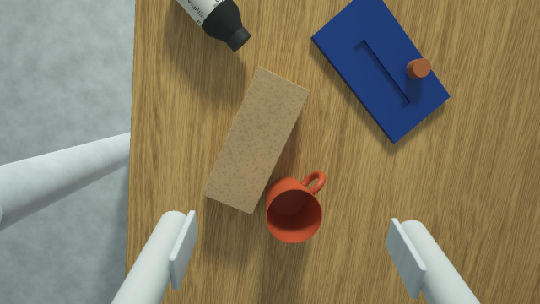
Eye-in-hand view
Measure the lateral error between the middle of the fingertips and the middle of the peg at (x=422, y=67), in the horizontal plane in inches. 9 inches.
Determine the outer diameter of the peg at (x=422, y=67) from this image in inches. 1 inch.
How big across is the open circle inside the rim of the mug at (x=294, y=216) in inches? 3 inches.
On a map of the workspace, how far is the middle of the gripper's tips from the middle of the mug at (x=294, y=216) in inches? 4 inches.
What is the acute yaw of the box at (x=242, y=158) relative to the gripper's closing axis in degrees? 67 degrees.
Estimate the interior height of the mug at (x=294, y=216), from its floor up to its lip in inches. 3 inches.
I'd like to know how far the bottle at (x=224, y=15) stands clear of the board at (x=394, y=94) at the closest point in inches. 3 inches.
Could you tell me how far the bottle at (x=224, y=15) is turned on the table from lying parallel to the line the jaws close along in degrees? 46 degrees.
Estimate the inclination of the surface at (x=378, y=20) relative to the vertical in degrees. 90 degrees.
